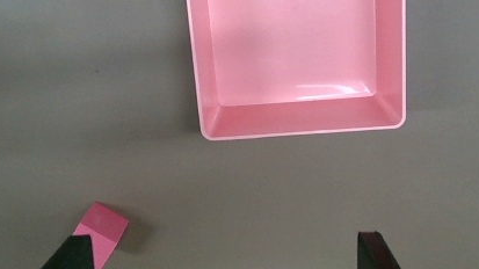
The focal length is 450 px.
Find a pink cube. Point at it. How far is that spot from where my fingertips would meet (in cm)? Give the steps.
Where the fingertips would meet: at (226, 239), depth: about 16.4 cm
Pink cube: at (102, 222), depth: about 64.1 cm
Forward = object depth - fingertip depth = 64.1 - 16.4 = 47.7 cm
Right of the fingertips: about -20.9 cm
Down from the fingertips: about 15.0 cm
Straight-line distance = sqrt(forward^2 + right^2 + down^2) = sqrt(47.7^2 + (-20.9)^2 + 15.0^2) = 54.2 cm
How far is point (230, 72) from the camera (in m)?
0.61
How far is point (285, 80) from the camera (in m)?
0.61
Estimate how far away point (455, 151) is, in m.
0.63
